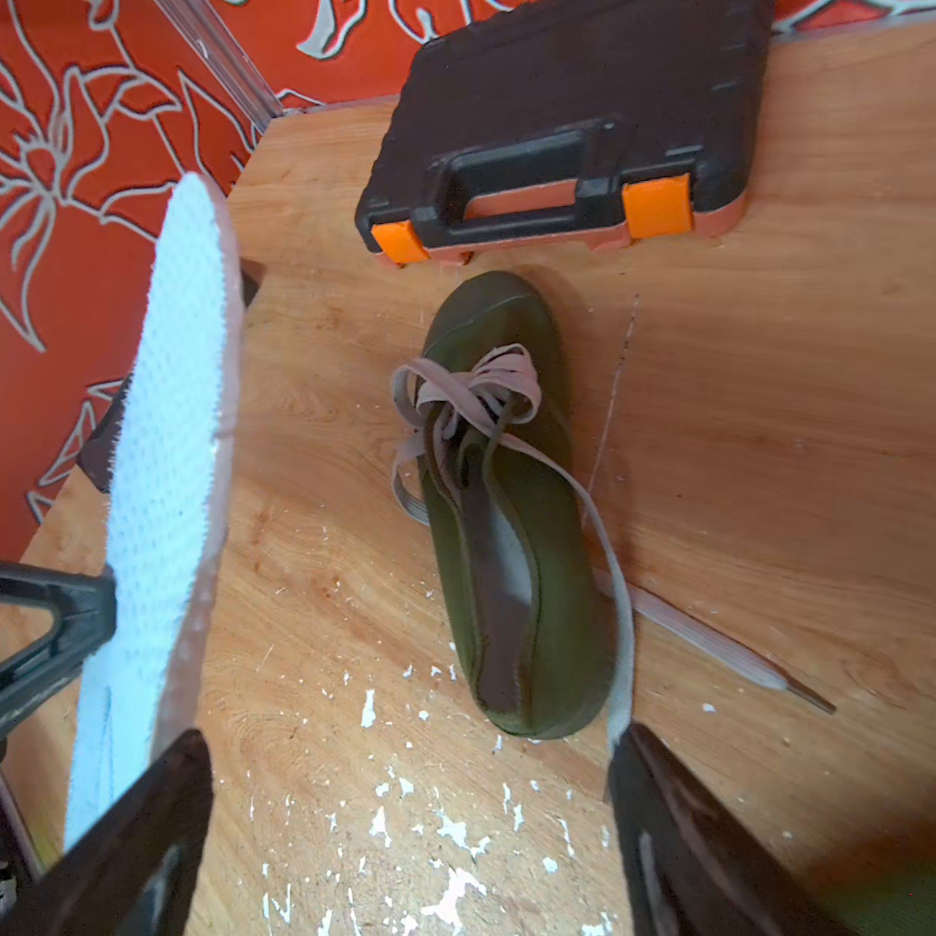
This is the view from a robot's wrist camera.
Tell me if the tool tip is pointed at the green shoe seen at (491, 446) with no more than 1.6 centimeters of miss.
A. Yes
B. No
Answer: B
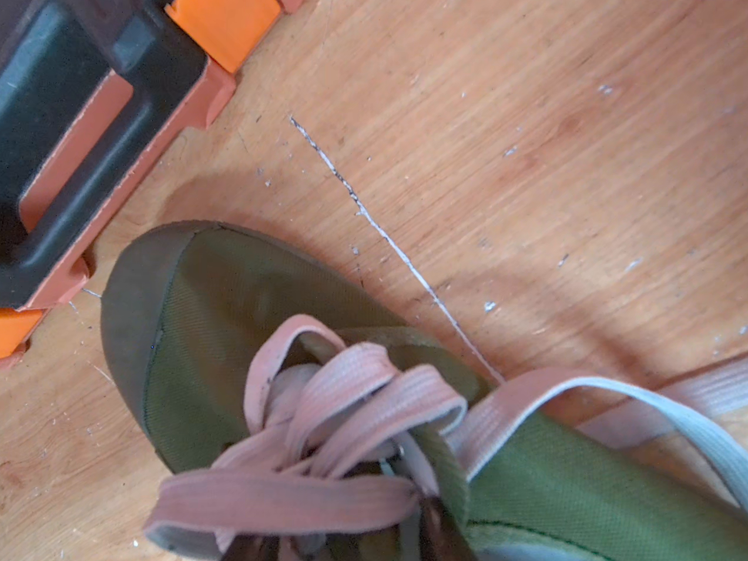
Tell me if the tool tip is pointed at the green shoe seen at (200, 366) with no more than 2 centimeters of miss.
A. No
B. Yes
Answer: A
